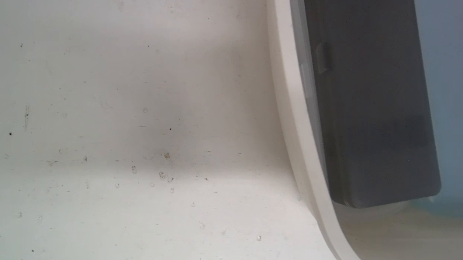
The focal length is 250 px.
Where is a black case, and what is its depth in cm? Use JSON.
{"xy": [364, 40], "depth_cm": 17.2}
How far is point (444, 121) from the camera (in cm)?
19.0
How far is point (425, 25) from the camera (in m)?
0.188
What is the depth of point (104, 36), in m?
0.198
